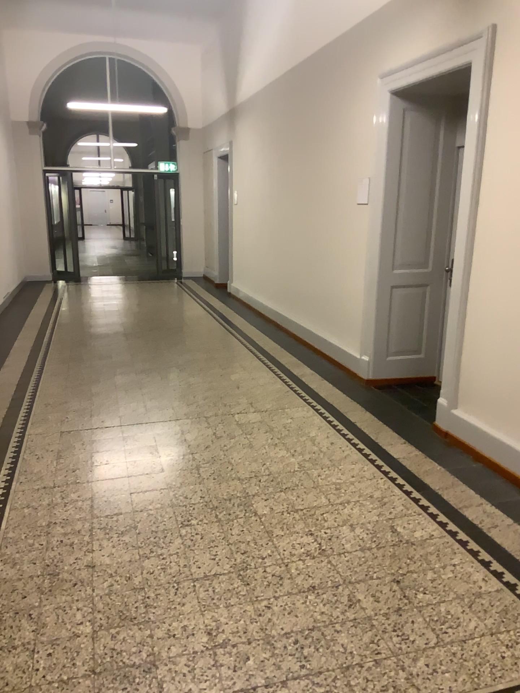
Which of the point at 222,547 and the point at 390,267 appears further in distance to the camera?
the point at 390,267

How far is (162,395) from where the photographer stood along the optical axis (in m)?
4.59

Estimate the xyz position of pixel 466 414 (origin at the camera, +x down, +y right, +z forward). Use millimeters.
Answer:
(479, 1315, 3643)

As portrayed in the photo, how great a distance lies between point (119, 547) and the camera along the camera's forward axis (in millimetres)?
2584

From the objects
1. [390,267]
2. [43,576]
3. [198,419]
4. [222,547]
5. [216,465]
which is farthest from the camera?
[390,267]

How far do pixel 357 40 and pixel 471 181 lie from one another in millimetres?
2133

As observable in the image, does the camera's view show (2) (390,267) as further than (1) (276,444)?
Yes

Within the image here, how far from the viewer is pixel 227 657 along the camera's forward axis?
6.46 ft

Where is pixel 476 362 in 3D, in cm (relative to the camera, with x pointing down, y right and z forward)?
(15, 136, 357)

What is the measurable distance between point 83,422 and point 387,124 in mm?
3190

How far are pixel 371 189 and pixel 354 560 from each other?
10.2 feet

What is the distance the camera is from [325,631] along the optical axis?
6.84 ft

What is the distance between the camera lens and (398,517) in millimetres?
2855

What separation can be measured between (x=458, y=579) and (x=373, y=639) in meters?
0.54

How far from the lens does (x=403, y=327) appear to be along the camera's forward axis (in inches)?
193

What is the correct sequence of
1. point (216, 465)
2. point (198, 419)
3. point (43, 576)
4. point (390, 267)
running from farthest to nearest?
point (390, 267) → point (198, 419) → point (216, 465) → point (43, 576)

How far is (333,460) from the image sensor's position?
3.49 meters

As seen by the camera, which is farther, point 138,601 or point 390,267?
point 390,267

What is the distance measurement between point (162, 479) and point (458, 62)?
3110mm

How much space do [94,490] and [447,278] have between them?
3382mm

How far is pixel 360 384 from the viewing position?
16.2 feet

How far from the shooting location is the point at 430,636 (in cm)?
206

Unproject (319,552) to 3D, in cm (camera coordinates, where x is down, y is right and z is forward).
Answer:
(95, 27, 256)
